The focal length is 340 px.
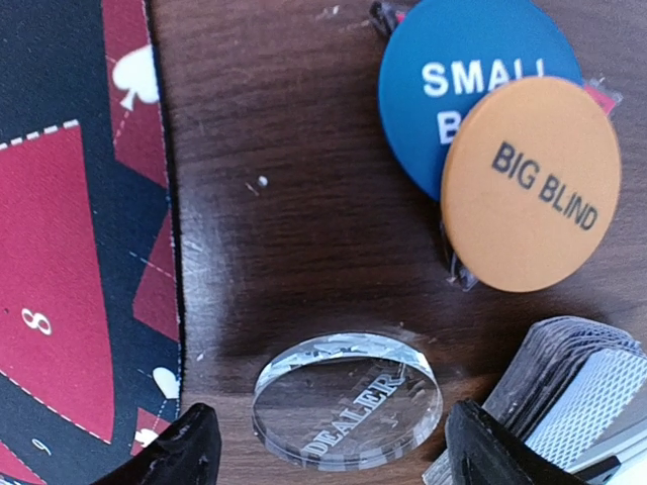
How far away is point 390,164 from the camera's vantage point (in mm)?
77

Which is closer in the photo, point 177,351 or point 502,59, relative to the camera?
point 502,59

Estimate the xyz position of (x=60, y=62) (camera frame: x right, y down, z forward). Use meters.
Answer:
(-0.068, -0.045, 0.060)

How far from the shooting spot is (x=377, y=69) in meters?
0.069

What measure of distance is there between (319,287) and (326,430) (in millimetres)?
44

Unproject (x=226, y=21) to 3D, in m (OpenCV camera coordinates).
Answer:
(-0.022, -0.048, 0.063)

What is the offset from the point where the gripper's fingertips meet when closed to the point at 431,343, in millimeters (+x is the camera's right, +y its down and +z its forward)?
(29, -24, 5)

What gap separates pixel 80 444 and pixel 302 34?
0.191m

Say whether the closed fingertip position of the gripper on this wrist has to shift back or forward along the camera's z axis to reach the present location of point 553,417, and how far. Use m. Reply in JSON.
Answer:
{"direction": "back", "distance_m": 0.018}

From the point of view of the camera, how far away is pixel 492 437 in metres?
0.067

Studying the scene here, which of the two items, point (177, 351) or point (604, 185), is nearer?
point (604, 185)

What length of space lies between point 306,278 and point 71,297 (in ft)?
0.244

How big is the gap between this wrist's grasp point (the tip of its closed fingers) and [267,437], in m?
0.021

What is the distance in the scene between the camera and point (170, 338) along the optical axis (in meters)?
0.091

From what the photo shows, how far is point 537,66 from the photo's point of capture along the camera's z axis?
0.056 meters

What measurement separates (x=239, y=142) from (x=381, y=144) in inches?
1.27

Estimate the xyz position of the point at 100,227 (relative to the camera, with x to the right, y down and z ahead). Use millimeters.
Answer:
(-60, -3, 77)

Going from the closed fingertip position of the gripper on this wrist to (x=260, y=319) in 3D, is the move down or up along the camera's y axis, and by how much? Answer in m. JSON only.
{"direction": "up", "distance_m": 0.033}

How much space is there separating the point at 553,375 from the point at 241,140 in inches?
4.02

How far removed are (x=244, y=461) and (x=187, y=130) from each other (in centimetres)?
12.5

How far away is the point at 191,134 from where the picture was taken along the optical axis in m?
0.073

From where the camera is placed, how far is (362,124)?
0.074 meters

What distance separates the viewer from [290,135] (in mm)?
74

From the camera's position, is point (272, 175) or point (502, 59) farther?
point (272, 175)

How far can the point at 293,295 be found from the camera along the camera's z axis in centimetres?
8.9
